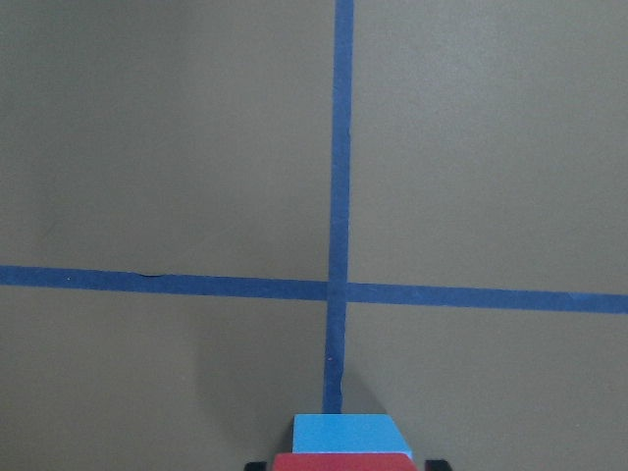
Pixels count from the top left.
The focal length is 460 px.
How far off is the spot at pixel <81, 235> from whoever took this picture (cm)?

23.4

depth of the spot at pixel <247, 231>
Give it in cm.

23.6

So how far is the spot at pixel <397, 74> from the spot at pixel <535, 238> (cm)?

11.3

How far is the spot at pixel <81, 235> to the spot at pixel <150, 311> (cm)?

5.3

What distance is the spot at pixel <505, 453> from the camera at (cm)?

23.1

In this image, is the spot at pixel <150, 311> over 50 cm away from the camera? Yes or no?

No

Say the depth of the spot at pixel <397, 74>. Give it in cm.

24.3

